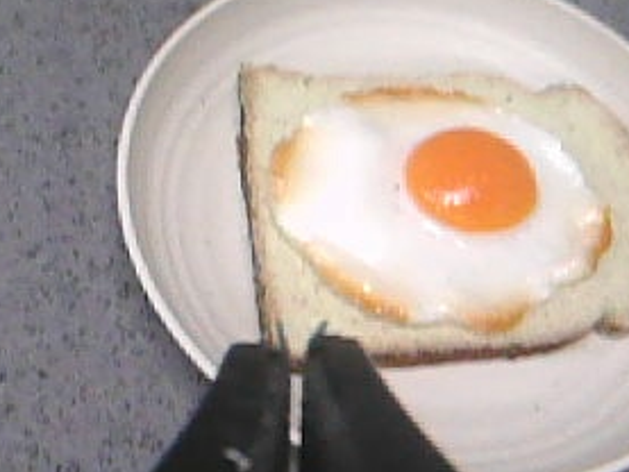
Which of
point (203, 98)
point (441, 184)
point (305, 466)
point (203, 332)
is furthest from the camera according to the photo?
point (203, 98)

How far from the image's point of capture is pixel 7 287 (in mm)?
330

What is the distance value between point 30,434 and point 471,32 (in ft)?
0.682

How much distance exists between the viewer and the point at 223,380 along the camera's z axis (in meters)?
0.112

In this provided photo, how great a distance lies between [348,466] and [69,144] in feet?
0.930

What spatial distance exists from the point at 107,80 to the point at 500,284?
14.9cm

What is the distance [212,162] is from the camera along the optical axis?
360mm

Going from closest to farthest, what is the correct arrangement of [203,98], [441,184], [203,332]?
1. [203,332]
2. [441,184]
3. [203,98]

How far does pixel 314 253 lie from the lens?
329 millimetres

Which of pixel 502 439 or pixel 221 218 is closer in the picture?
pixel 502 439

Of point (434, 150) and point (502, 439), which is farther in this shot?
point (434, 150)

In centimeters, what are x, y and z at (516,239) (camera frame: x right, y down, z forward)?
(6.1, 0.1, 34.1)

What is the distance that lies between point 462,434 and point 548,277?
0.054 meters

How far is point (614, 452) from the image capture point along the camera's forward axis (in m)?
0.314

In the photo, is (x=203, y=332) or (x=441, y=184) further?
(x=441, y=184)

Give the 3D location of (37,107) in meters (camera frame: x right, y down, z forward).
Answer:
(-0.092, -0.042, 0.365)

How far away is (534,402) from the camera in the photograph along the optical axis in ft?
1.104

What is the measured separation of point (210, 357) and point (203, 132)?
0.283 feet

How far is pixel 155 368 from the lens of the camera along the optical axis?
12.81 inches

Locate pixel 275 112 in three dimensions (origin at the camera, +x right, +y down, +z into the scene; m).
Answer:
(-0.012, -0.040, 0.356)

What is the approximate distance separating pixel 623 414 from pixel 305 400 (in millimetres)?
238

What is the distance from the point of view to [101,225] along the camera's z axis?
34.7 cm

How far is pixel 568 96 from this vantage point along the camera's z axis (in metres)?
0.380
